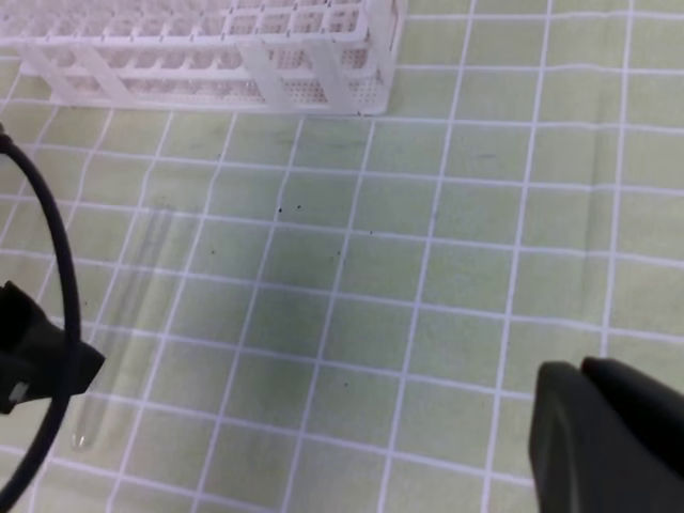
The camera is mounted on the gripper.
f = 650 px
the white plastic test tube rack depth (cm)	37.5
